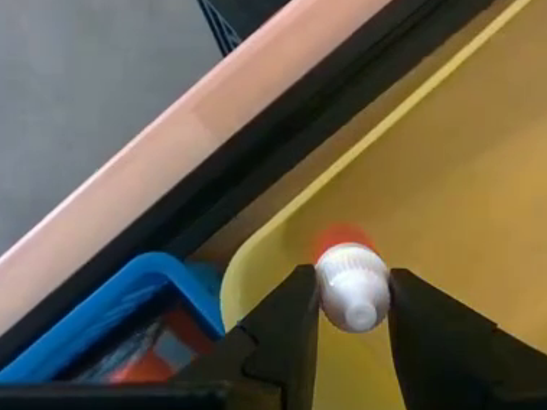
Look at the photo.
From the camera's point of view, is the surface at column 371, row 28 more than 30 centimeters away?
no
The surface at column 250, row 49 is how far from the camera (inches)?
6.1 inches
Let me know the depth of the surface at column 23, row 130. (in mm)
1030 millimeters
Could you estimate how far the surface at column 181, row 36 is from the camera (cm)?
96.7 centimeters
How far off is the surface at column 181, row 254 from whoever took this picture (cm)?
16.2 centimeters
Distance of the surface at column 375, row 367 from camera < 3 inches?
no
